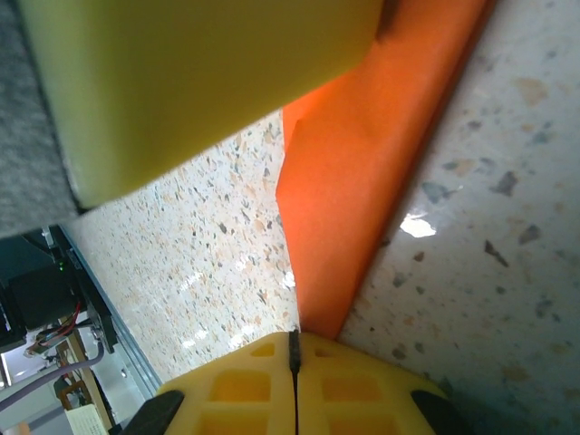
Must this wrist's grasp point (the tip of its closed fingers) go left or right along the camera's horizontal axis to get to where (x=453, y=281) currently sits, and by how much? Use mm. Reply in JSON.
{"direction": "right", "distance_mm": 24}

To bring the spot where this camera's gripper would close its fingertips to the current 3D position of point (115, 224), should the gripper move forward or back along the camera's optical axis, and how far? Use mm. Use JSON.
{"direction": "forward", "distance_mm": 125}

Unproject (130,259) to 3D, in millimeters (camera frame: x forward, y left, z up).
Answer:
(216, 98, -24)

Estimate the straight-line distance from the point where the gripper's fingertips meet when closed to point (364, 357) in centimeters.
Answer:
2.4

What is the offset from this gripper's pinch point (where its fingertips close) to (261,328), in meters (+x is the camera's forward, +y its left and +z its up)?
(0.019, 0.011, 0.001)

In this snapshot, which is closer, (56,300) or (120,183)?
(120,183)

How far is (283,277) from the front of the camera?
9.3cm

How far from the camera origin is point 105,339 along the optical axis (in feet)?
1.23

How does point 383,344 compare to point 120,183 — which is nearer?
point 120,183

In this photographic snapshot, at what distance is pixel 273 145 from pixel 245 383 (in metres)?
0.05

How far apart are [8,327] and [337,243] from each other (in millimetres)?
431

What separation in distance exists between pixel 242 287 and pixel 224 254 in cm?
1.2

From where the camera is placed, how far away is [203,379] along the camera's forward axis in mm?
66

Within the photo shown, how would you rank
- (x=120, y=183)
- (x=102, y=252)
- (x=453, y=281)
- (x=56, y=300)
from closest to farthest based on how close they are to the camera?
1. (x=120, y=183)
2. (x=453, y=281)
3. (x=102, y=252)
4. (x=56, y=300)

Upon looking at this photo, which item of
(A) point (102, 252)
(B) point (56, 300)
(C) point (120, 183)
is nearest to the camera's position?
(C) point (120, 183)

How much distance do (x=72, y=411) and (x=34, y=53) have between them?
6.611 ft

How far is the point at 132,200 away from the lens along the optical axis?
0.17 metres

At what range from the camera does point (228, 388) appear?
7.0cm

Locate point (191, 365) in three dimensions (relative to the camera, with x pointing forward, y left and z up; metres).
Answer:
(0.189, 0.053, -0.077)

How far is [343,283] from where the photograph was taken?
7.3cm

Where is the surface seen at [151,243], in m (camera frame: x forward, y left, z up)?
(0.173, 0.068, -0.011)

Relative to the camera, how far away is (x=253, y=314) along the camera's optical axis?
0.372 ft

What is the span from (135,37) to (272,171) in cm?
5.7

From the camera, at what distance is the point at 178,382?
0.214 ft

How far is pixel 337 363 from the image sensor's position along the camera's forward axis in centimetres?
7.2

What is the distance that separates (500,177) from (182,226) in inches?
4.43

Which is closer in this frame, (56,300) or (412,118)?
(412,118)
